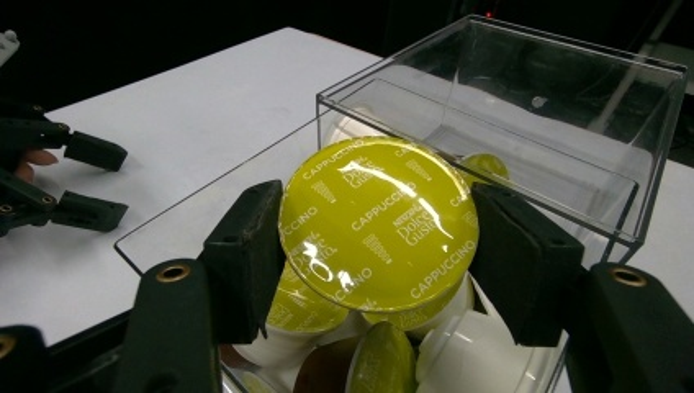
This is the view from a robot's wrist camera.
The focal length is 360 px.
Say the depth of the yellow-green coffee capsule at column 377, row 223. Use centimetres. A rough figure will do. Leave out the unit.
Answer:
8
Tell me the distance from the viewpoint to the spot at column 97, row 293. Use centimetres. A rough figure will do. Leave out the unit.
Answer:
22
Depth to the spot at column 189, row 67, please. Use centimetres. A rough figure will do. Leave out the unit.
Answer:
44
How far is the spot at column 76, row 197 located from the yellow-green coffee capsule at column 377, row 223? Use centimetres. A rough figure will do. Leave out the unit.
Answer:
24
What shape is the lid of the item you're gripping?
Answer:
Round, like a disc
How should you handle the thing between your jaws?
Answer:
Grip it gently by its sides so you don't crush it or puncture its foil lid.
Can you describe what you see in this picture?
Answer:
A gripper holds a yellow-green Dolce Gusto cappuccino capsule above more capsules in a clear plastic box on a white table, with another dark gripper off to the left.
